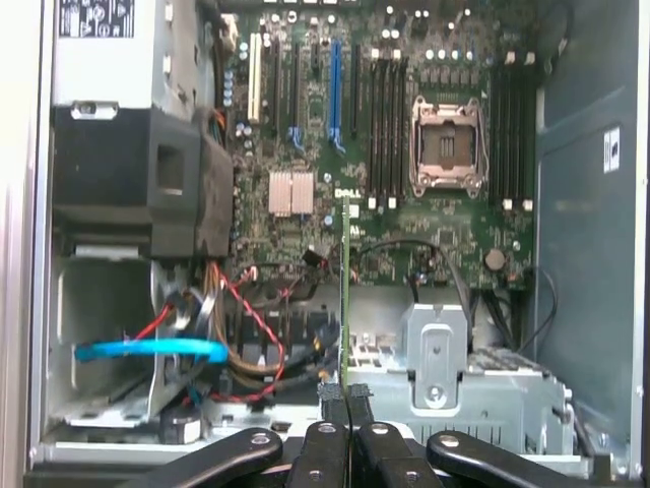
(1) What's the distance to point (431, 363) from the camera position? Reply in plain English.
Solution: That's 0.327m.
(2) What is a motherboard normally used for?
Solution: It connects a computer's components so they can work together.
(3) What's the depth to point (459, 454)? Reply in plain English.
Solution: Somewhere near 0.095m.
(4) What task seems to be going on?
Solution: Installing or removing a computer part
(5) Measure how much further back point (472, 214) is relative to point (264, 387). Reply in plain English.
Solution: By about 0.091m.
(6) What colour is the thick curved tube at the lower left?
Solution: Bright blue
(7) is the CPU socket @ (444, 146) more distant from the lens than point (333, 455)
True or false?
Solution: True
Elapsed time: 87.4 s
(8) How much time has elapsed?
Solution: 87.4 s
